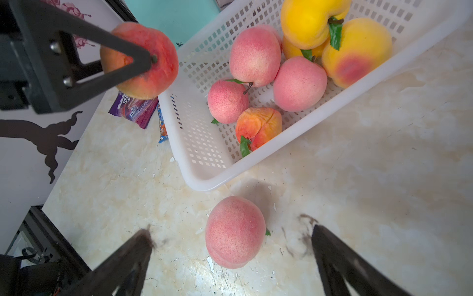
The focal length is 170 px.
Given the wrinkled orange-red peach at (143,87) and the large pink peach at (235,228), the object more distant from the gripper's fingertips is the wrinkled orange-red peach.
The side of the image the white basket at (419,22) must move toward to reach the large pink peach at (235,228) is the left.
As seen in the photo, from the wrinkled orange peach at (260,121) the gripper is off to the left.
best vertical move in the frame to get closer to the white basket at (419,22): up
